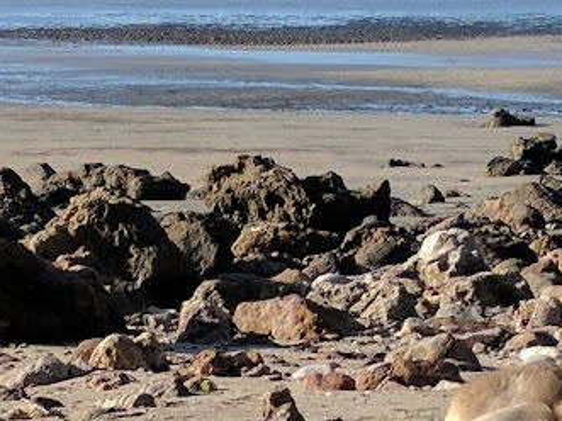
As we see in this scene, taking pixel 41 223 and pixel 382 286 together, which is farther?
pixel 41 223

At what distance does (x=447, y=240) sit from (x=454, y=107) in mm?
14134

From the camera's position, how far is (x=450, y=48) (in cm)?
3975

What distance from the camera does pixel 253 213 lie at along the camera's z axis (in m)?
16.4

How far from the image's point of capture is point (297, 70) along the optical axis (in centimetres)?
3369

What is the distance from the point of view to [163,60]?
3581cm

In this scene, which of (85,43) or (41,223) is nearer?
(41,223)

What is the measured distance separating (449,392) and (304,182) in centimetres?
790

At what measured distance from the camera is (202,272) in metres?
13.5

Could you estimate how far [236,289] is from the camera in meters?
12.1

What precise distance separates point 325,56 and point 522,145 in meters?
16.9

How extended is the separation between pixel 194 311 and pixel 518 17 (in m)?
39.8

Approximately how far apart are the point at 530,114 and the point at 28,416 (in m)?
19.1

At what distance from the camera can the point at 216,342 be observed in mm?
10719

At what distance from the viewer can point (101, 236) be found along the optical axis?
13143mm

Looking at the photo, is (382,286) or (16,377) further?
(382,286)

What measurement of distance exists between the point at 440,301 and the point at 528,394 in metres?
5.27

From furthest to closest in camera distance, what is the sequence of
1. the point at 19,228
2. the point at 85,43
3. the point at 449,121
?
the point at 85,43 > the point at 449,121 > the point at 19,228

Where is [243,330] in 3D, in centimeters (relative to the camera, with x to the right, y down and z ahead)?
(-21, 68, 1116)

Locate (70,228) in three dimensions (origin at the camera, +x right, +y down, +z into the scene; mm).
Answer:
(-1412, 121, 13359)

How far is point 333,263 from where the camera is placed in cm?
1370

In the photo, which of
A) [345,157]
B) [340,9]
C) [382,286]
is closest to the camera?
[382,286]

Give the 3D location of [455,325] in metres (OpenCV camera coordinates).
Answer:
(0.99, 0.65, 11.11)
